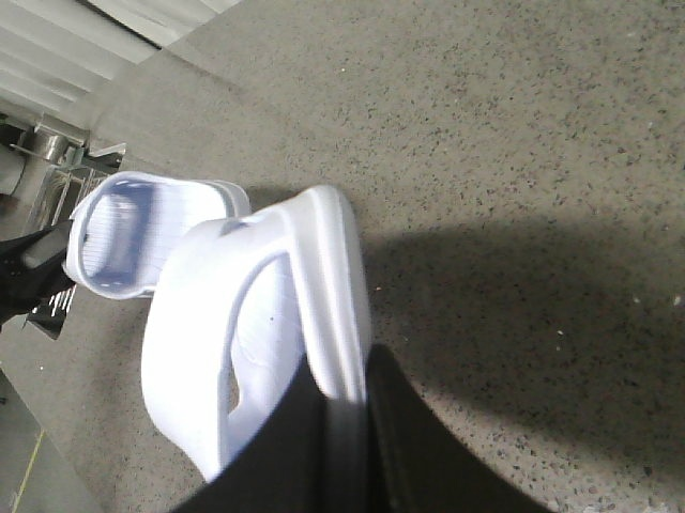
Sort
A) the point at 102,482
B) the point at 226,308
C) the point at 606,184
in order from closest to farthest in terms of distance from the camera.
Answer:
1. the point at 226,308
2. the point at 606,184
3. the point at 102,482

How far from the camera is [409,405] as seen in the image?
87 mm

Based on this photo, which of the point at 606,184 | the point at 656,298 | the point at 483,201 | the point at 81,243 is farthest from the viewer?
the point at 81,243

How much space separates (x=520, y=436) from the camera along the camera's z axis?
25.4 centimetres

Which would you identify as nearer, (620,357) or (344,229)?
(344,229)

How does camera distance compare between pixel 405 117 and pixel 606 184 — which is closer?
pixel 606 184

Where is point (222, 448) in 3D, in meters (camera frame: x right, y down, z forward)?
(-0.034, 0.056, 0.145)

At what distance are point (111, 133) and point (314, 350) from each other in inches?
40.33

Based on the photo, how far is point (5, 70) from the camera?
125.5cm

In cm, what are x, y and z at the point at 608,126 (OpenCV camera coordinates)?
(13.5, -6.1, 27.3)

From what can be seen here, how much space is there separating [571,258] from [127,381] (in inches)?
20.11

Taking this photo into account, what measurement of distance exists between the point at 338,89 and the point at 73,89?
1.059 m

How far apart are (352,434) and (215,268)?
0.085 meters

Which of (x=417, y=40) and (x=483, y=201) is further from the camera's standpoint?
(x=417, y=40)

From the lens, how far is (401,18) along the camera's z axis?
17.10 inches

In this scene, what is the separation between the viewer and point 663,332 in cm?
22.4

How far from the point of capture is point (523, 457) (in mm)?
249

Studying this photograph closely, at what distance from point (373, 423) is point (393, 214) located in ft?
0.948

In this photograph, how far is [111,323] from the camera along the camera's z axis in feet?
2.261

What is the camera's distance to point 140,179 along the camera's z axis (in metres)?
0.428

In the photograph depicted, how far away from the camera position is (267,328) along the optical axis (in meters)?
0.200

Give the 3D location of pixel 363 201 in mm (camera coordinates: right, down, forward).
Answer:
(13, -33, 396)

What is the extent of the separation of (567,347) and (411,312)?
3.95 inches
